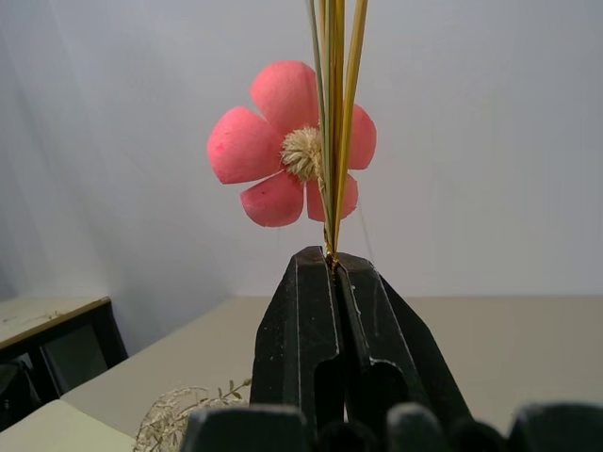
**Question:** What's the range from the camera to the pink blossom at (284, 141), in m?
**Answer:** 0.109

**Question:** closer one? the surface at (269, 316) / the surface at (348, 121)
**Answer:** surface at (269, 316)

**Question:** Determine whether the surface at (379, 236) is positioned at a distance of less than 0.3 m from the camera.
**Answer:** No.

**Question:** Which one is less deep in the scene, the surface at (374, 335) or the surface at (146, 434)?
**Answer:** surface at (374, 335)

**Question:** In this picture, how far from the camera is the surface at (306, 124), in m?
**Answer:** 0.109

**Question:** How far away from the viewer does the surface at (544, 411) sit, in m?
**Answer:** 0.045

